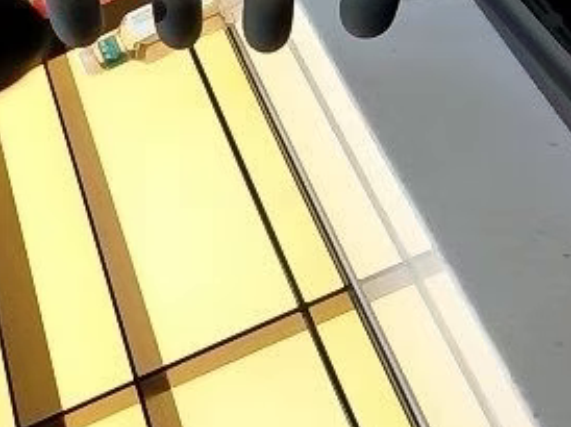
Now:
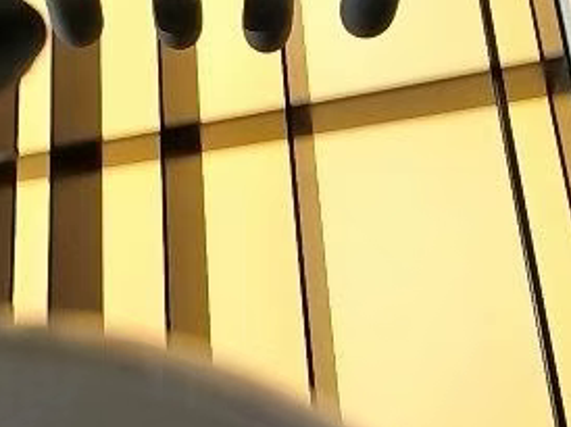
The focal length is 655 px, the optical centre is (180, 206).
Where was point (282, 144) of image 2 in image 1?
[141, 399]
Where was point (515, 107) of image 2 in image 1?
[319, 326]
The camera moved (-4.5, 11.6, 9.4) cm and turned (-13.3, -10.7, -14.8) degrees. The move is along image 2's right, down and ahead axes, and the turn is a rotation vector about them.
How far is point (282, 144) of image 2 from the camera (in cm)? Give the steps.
Same point in image 1: (141, 399)
Lens distortion: small
With the camera's turn undone = (141, 399) rotated by (13.3, 10.7, 14.8) degrees = (235, 243)
Disparity in y = 243 − 144 = 99 px
Pixels from centre = 243 − 206 = 37 px
Depth = (focal length × move down − pixels from centre × move ahead) / disparity = (655 × 11.6 − 37 × 9.4) / 99 = (7598 − 347.8) / 99 = 7250.2 / 99 = 73.2 cm
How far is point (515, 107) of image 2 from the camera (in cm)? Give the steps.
Same point in image 1: (319, 326)
Lens distortion: small
With the camera's turn undone = (319, 326) rotated by (13.3, 10.7, 14.8) degrees = (431, 225)
Disparity in y = 225 − 107 = 118 px
Pixels from centre = 225 − 206 = 19 px
Depth = (focal length × move down − pixels from centre × move ahead) / disparity = (655 × 11.6 − 19 × 9.4) / 118 = (7598 − 178.6) / 118 = 7419.4 / 118 = 62.9 cm
